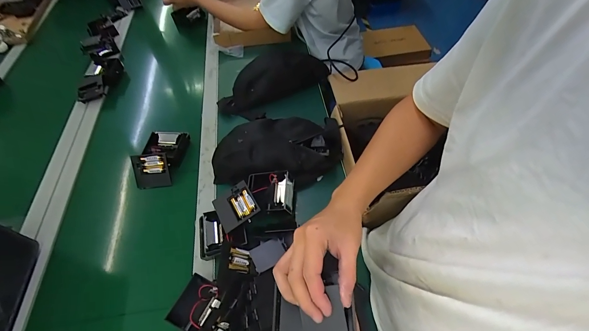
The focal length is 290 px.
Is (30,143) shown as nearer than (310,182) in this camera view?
No

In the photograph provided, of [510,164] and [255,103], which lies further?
[255,103]

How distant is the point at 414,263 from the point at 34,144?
3.843ft

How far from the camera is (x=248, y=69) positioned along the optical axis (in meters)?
0.78

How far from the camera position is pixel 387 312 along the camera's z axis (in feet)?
1.23

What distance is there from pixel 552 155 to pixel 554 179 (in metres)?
0.02

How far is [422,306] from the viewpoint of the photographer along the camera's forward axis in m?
0.30

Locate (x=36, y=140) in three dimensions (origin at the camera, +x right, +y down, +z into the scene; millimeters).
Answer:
(-844, -81, 934)

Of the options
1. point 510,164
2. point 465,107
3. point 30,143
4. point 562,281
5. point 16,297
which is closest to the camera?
point 562,281

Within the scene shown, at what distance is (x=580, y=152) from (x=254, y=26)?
91.1cm

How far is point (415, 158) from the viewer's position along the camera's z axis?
16.13 inches

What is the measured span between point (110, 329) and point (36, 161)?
1.998 feet

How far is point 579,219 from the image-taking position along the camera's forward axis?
176 mm

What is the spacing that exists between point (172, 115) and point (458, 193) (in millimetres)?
1519

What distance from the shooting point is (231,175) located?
651 millimetres

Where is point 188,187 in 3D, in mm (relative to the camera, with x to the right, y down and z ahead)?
(-263, 54, 710)

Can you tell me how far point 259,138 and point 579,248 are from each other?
51.7cm

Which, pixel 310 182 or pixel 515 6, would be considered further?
pixel 310 182

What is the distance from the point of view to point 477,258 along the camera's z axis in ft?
0.82

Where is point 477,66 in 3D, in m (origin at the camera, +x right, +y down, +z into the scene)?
(0.172, -0.093, 0.269)

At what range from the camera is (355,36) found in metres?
1.05

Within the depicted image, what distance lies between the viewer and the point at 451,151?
12.53 inches

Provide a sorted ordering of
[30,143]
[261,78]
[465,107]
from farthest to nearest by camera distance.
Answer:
[30,143] → [261,78] → [465,107]
